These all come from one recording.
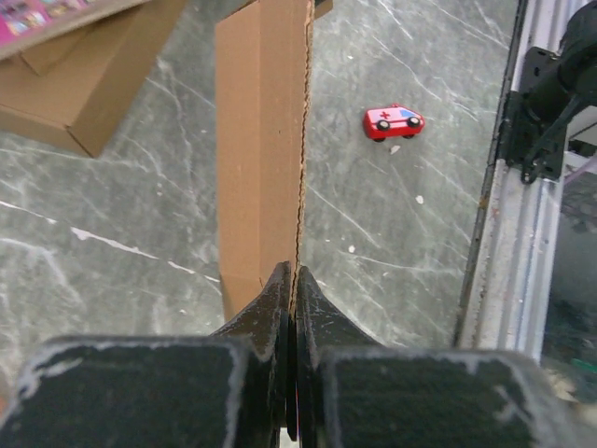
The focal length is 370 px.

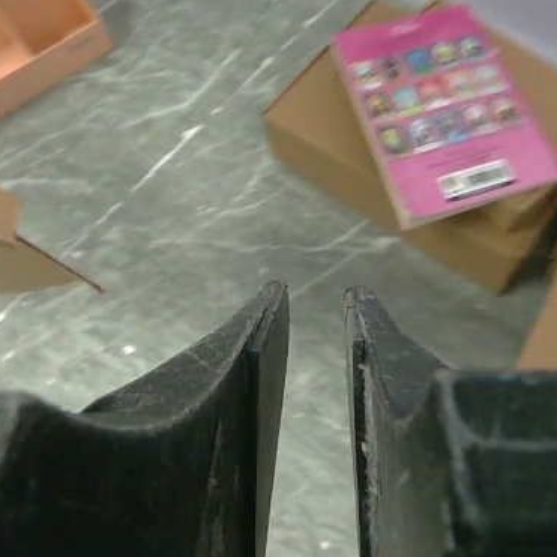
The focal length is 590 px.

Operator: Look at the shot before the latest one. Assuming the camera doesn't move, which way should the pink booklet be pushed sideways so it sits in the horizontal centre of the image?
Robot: right
